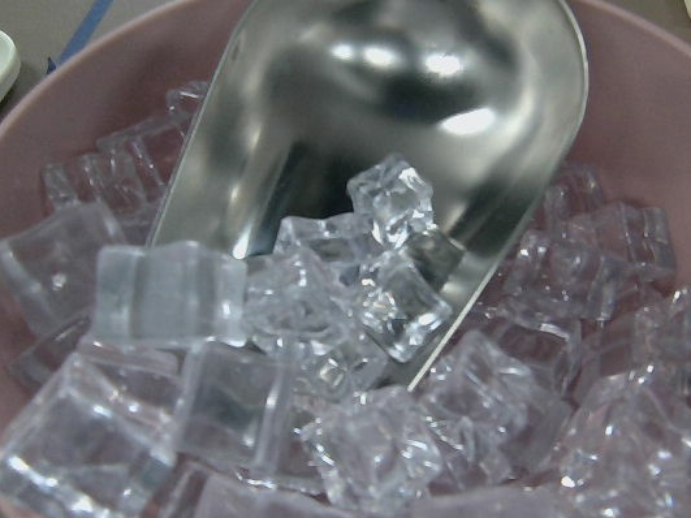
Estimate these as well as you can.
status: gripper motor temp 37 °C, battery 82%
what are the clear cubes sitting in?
they're in a round pink container, with some resting on a metal scoop.
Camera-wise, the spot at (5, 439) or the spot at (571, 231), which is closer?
spot at (5, 439)
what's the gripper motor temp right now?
the gripper motor is at 37 °C.
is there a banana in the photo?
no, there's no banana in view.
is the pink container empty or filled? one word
filled
